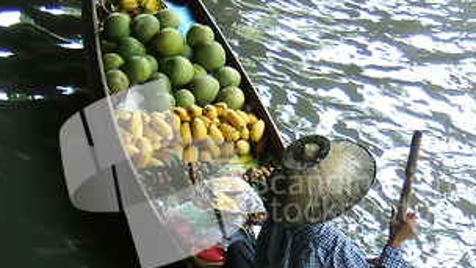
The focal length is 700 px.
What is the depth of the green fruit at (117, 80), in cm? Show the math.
Opposite edges: (115, 69), (115, 94)
Physical size ≈ 15.8 cm
Size in the image = 94 - 69 = 25 px
Distance from the camera = focal length * physical size / size in the image = 700 * 15.8 / 25 = 442.4 cm
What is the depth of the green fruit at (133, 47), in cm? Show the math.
Opposite edges: (117, 52), (143, 44)
Physical size ≈ 17.6 cm
Size in the image = sqrt((143 - 117)^2 + (52 - 44)^2) = 27 px
Distance from the camera = focal length * physical size / size in the image = 700 * 17.6 / 27 = 456.3 cm
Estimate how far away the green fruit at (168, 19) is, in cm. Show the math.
Opposite edges: (156, 17), (179, 17)
Physical size ≈ 16.1 cm
Size in the image = 179 - 156 = 23 px
Distance from the camera = focal length * physical size / size in the image = 700 * 16.1 / 23 = 490.0 cm
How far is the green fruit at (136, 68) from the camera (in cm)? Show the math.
Opposite edges: (138, 56), (138, 84)
Physical size ≈ 18.4 cm
Size in the image = 84 - 56 = 28 px
Distance from the camera = focal length * physical size / size in the image = 700 * 18.4 / 28 = 460.0 cm
